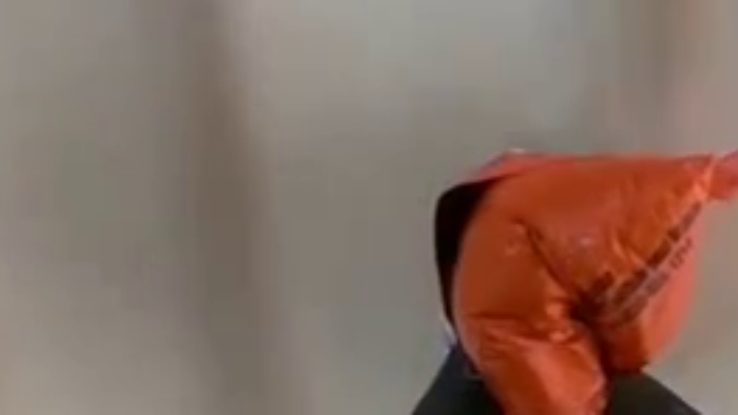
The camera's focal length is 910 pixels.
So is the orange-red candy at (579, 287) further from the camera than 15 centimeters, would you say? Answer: No.
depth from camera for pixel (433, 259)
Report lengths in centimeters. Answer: The estimated depth of pixel (433, 259) from the camera is 9.7 centimeters.
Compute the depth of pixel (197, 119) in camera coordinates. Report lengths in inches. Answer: The depth of pixel (197, 119) is 3.9 inches.
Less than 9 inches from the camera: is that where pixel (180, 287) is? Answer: Yes.
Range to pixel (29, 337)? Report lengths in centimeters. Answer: Pixel (29, 337) appears at a camera distance of 11.2 centimeters.
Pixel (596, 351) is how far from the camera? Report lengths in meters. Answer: Pixel (596, 351) sits 0.082 meters from the camera.
